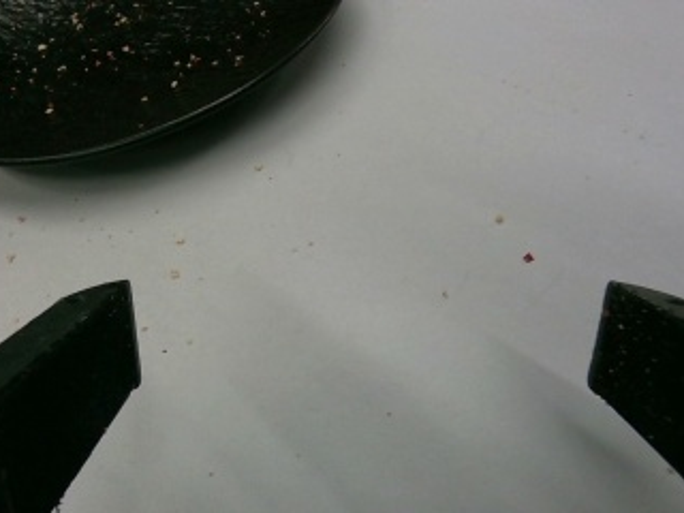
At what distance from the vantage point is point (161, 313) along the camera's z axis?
0.453 ft

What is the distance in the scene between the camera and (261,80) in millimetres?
161

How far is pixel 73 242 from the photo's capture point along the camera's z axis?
15.9cm

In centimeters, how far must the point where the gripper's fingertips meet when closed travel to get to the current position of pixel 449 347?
3.0

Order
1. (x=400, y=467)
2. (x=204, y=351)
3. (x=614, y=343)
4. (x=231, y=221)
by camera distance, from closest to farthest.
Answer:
(x=614, y=343), (x=400, y=467), (x=204, y=351), (x=231, y=221)

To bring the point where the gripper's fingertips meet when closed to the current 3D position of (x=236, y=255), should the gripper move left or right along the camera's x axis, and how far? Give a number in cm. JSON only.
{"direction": "left", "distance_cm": 3.7}

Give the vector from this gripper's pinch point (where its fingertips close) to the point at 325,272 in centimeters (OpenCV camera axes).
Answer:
(-0.8, -0.4, 2.7)

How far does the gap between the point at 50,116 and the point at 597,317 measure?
21.0cm

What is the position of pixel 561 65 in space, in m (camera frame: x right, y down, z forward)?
(0.084, -0.073, 0.181)

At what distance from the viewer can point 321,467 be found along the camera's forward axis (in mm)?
109

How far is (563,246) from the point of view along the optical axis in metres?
0.135

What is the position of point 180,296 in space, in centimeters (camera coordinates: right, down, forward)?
(-5.0, 1.2, 14.1)

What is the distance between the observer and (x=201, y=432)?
116 millimetres

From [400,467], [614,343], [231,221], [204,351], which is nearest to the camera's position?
[614,343]

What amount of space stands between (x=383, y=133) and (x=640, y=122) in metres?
0.085

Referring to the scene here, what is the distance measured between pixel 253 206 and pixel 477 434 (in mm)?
99

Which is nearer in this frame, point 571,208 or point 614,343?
point 614,343

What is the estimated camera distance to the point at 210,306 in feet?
0.451

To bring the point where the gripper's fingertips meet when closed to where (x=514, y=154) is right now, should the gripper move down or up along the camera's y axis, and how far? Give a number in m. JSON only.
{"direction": "up", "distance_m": 0.042}

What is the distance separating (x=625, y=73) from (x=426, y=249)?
0.107 meters

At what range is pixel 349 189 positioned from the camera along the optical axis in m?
0.157

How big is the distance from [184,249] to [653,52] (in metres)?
0.186

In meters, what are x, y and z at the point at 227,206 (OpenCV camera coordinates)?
(-0.040, -0.018, 0.160)

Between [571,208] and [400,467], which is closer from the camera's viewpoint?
[400,467]

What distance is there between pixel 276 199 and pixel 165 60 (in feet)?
0.323

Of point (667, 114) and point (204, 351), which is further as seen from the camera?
point (667, 114)

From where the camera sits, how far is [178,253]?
151 millimetres
